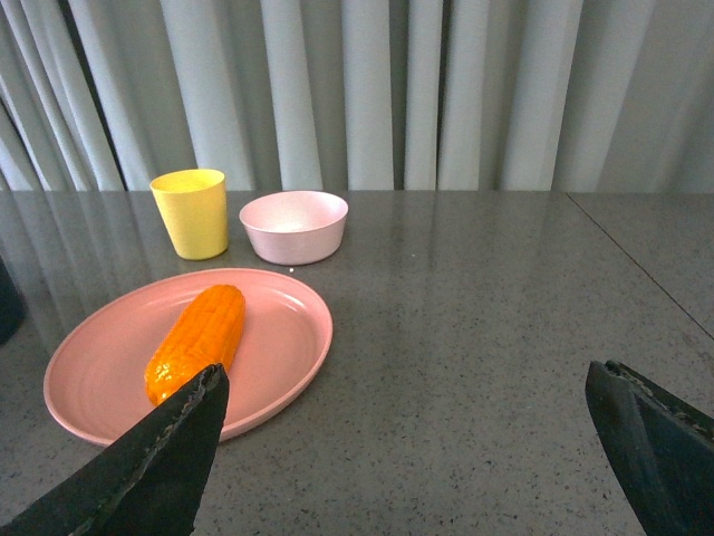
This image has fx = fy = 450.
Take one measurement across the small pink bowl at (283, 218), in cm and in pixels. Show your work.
Actual size ≈ 10.3 cm
Edges: (245, 228), (343, 228)
Size in pixels = 343 − 245 = 98 px
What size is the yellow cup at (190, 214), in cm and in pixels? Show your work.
Actual size ≈ 10.4 cm
Edges: (187, 169), (193, 260)
Size in pixels = √((193 − 187)² + (260 − 169)²) = 91 px
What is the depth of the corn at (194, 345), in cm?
31.5
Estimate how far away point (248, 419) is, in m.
0.268
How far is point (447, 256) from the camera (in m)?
0.505
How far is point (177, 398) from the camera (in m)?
0.083
